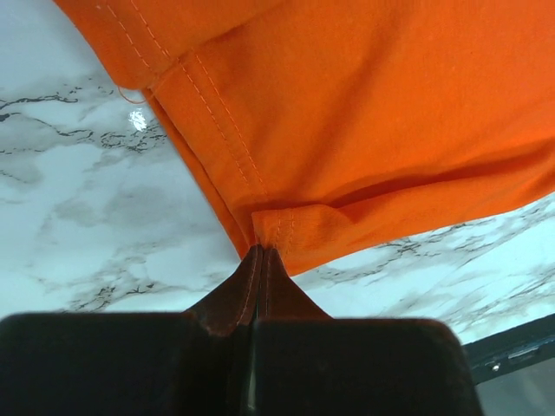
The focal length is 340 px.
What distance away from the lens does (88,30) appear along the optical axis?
9.6 centimetres

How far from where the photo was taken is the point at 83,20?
0.09 metres

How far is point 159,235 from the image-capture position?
15.6 cm

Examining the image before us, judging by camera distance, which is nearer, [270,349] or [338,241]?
[270,349]

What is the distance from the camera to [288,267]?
17.5 cm

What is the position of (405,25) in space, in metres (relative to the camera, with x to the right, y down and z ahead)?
(0.045, -0.066, 0.119)

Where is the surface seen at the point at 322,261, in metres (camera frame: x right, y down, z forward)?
(0.023, 0.026, 0.182)

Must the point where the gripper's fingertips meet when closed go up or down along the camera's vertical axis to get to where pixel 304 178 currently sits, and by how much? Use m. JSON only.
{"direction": "up", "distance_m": 0.034}

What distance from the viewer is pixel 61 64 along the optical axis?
104mm

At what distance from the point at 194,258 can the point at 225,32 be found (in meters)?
0.10

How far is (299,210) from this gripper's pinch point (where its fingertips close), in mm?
27

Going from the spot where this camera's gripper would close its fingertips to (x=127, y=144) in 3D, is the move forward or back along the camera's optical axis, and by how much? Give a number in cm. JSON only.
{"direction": "back", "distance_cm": 2.4}

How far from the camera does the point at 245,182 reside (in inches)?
5.79

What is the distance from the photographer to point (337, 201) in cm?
16.5

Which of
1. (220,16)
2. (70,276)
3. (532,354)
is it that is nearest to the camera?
(220,16)

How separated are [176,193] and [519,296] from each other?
0.976 feet

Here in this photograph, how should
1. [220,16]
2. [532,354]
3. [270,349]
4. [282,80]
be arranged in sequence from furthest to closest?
[532,354] → [282,80] → [220,16] → [270,349]

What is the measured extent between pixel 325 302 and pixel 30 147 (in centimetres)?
17.7

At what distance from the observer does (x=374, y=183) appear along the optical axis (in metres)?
0.16

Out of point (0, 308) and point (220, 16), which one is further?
point (0, 308)

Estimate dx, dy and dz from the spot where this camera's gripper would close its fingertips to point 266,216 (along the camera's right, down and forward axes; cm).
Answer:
(0.0, -1.7, 0.7)

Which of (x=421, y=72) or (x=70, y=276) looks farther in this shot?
(x=70, y=276)

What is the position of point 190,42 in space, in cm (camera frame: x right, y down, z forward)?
(-2.8, -5.3, 10.4)

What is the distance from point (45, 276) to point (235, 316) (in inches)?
5.02

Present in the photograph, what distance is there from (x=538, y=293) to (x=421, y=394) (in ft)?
1.12

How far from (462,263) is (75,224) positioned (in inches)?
9.11

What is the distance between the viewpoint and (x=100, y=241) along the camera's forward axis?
150 mm
